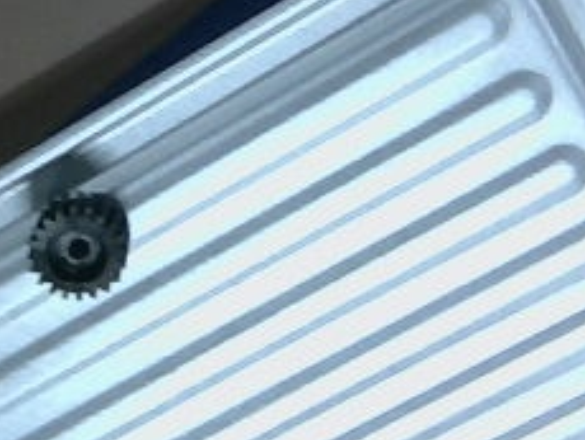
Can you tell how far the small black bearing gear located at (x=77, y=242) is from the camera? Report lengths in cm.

25.2 centimetres

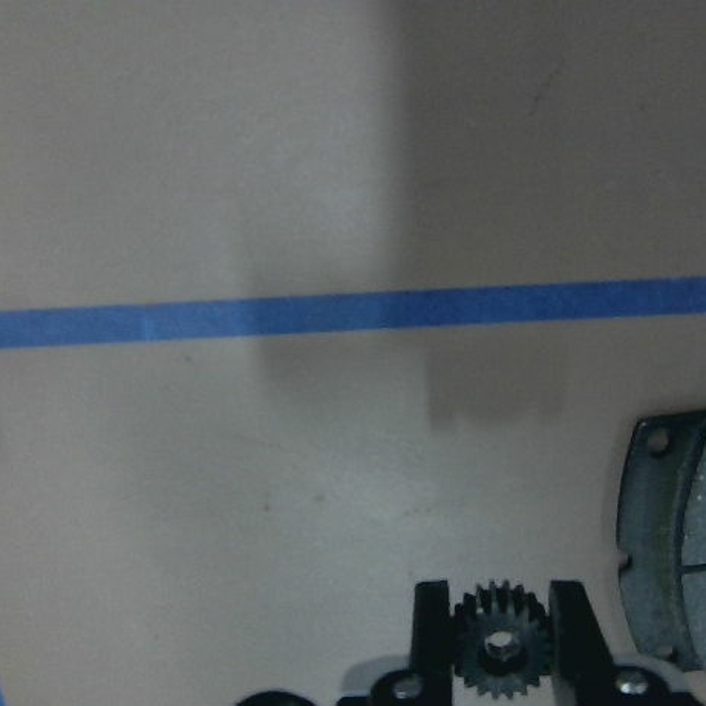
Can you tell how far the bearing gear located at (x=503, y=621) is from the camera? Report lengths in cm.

14.0 centimetres

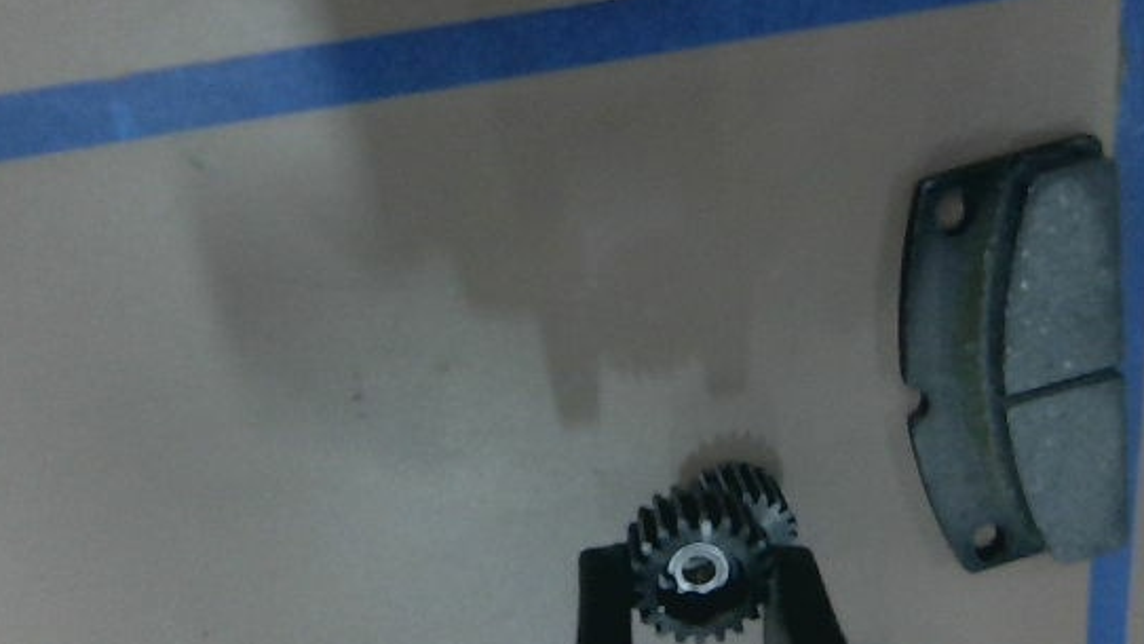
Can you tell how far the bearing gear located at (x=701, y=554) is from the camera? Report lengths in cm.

15.6 centimetres

